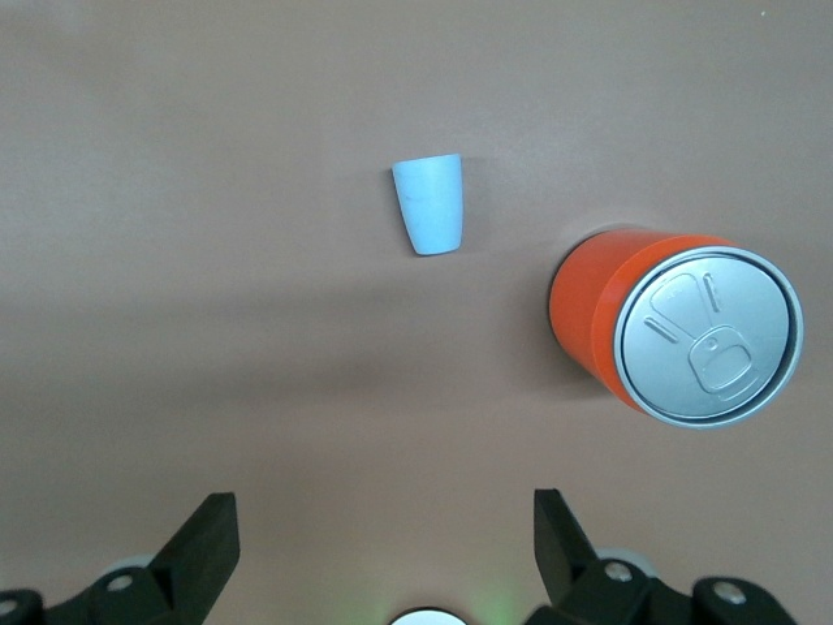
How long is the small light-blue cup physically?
11.0 cm.
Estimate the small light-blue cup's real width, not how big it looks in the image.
7.2 cm.
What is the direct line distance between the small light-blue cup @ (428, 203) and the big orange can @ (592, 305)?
20.5 cm.
